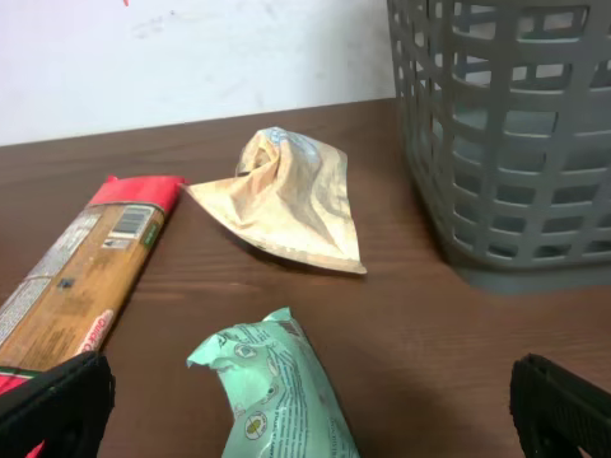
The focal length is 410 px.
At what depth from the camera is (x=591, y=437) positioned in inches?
2.62

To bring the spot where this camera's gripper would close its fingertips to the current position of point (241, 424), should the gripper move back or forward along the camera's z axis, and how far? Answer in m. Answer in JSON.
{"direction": "forward", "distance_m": 0.109}

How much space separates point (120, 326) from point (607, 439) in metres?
0.324

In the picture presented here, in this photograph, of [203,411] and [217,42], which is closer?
[203,411]

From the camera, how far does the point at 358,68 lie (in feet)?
1.902

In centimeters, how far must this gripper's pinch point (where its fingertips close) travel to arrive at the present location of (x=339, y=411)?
15.0

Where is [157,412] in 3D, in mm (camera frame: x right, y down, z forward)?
(-94, 117, 261)

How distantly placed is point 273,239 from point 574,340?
0.731ft

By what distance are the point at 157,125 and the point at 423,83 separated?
1.488 ft

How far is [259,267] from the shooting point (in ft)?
1.166

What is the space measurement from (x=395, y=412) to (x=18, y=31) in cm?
63.3

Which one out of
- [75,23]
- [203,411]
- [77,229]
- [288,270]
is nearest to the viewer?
[203,411]

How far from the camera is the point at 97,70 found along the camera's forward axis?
1.870ft

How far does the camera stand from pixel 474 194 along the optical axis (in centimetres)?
24.8

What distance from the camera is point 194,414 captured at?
0.258 m

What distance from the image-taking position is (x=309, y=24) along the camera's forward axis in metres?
0.543

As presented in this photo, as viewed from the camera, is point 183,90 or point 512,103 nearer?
point 512,103

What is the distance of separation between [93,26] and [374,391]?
0.559m

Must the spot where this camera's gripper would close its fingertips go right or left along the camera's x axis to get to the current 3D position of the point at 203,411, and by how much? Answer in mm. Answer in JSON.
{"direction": "left", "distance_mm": 64}

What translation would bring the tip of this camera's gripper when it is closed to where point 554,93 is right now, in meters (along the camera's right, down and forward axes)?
(0.115, -0.096, 0.093)

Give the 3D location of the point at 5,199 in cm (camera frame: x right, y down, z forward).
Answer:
(-36.4, -3.6, 50.2)

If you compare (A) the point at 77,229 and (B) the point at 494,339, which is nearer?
(B) the point at 494,339

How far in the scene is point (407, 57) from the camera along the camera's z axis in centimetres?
30.3

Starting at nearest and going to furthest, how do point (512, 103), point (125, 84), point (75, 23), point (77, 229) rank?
point (512, 103) → point (77, 229) → point (75, 23) → point (125, 84)

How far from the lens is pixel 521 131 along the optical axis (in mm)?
213

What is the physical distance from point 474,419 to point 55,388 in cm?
22.8

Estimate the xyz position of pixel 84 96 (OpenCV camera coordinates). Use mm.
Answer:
(-316, -190, 591)
